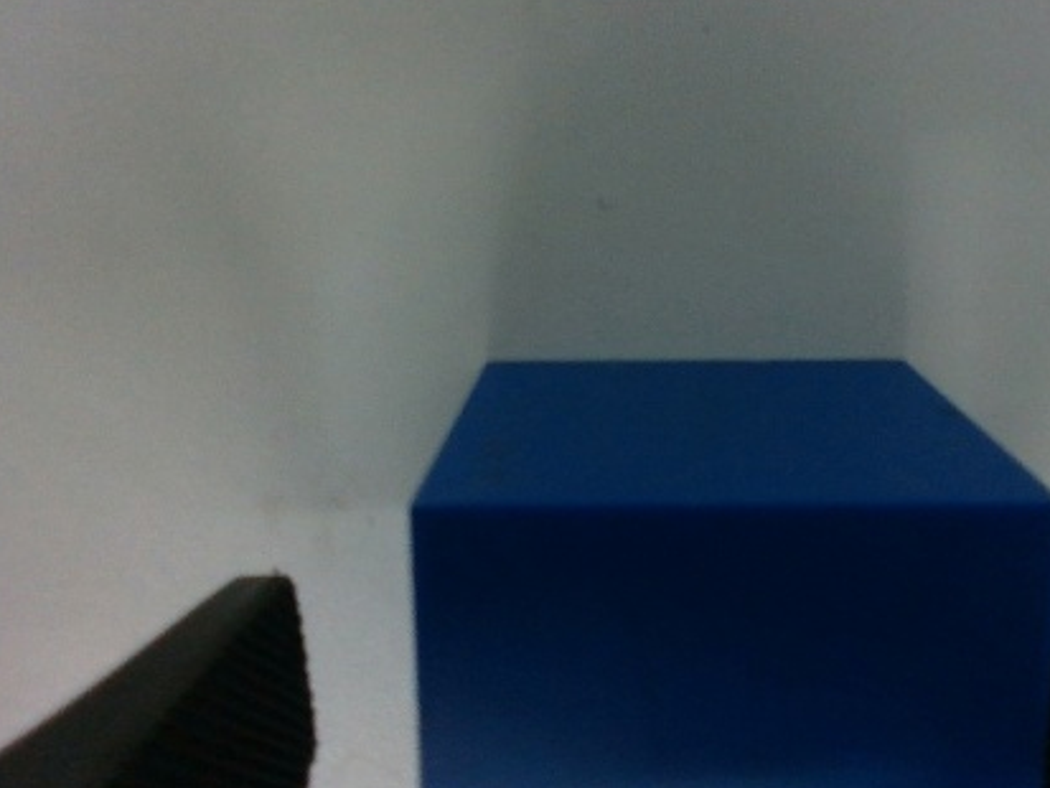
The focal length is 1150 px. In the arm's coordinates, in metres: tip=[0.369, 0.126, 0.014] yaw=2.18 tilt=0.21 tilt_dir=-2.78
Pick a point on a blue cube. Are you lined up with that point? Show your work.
Blue cube: pixel (736, 591)
Where the gripper would land: (677, 699)
Gap right in the picture ≈ 0.003 m
Gap up in the picture ≈ 0.017 m
Picture right, in the arm's axes = (cos(yaw), sin(yaw)) = (cos(2.18), sin(2.18)) = (-0.572, 0.820)
Picture up, in the arm's axes = (-sin(yaw), cos(yaw)) = (-0.820, -0.572)
Move = gap right * picture right + gap up * picture up = 0.003 * (-0.572, 0.820) + 0.017 * (-0.820, -0.572) = (-0.016, -0.007) m
New position = tip + move = (0.369, 0.126) + (-0.016, -0.007) = (0.353, 0.119) m
Distance to move = sqrt((-0.016)^2 + (-0.007)^2) = 0.017 m
Lined up (within 0.02 m)? 0.017 < 0.02, so yes
